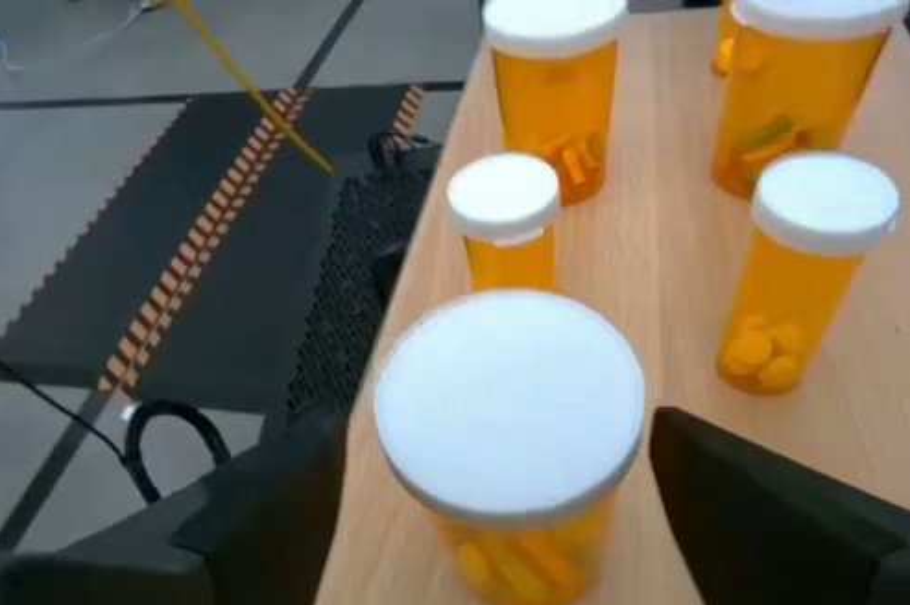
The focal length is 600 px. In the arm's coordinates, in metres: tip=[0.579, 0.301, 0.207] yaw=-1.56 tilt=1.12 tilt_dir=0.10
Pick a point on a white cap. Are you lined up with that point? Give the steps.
White cap: pixel (508, 386)
Spot straight below the gripper: (497, 442)
Error right in the picture ~ 0.003 m
Error up in the picture ~ -0.001 m
Picture right, in the arm's axes = (cos(yaw), sin(yaw)) = (cos(-1.56), sin(-1.56)) = (0.011, -1.000)
Picture up, in the arm's axes = (-sin(yaw), cos(yaw)) = (1.000, 0.011)
Move = error right * picture right + error up * picture up = 0.003 * (0.011, -1.000) + (-0.001) * (1.000, 0.011) = (-0.001, -0.003) m
Goal = tip + move = (0.579, 0.301) + (-0.001, -0.003) = (0.578, 0.298) m
Length of the move = sqrt((-0.001)**2 + (-0.003)**2) = 0.003 m
Lined up (within 0.02 m)? 0.003 < 0.02, so yes
